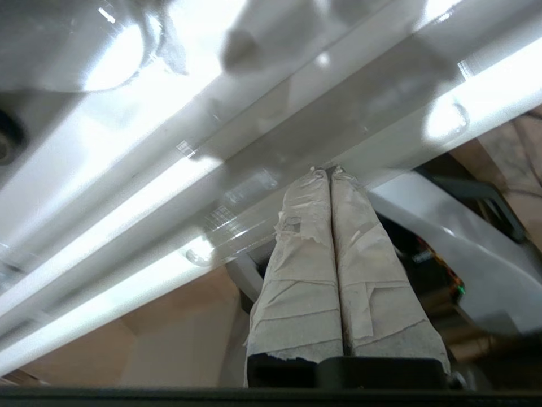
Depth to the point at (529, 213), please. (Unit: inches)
31.7 inches

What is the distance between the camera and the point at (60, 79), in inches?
12.0 inches

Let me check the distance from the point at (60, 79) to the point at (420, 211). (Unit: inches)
18.9 inches

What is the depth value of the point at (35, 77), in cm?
30.5 centimeters

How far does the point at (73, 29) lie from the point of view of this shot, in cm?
27.7 centimeters

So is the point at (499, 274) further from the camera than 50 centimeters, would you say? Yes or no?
Yes

